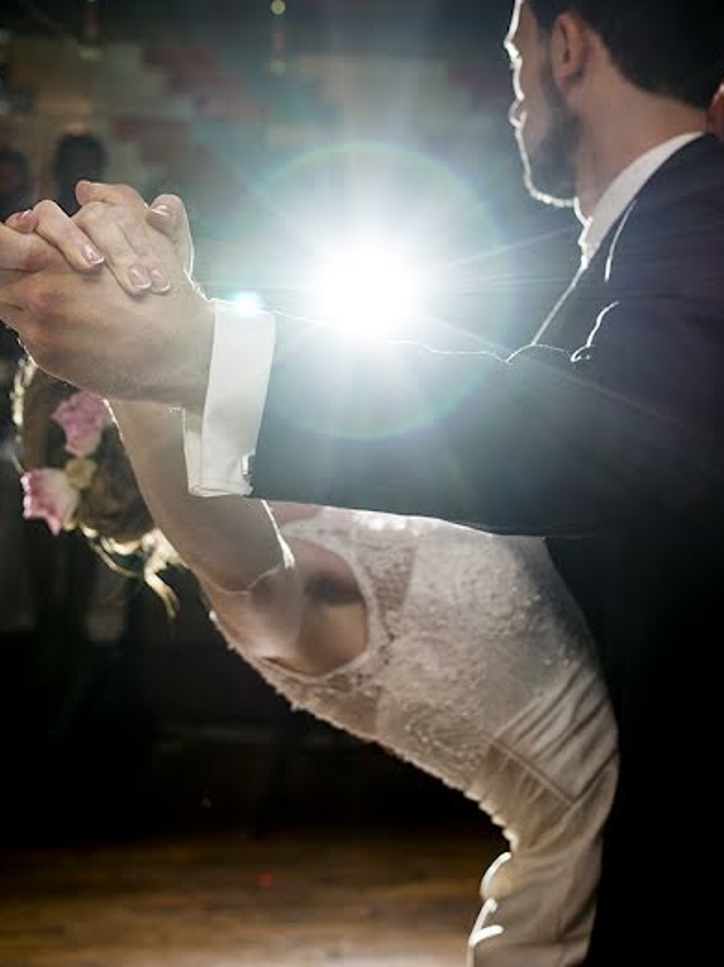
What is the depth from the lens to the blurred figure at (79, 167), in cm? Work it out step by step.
Edge pixels: (69, 132), (69, 214)
Physical span across the line of sight ~ 31.8 cm
Span in the image = 214 - 132 = 82 px
Focal length ~ 1420 px
Distance from the camera = focal length * physical span / span in the image = 1420 * 31.8 / 82 = 550.7 cm
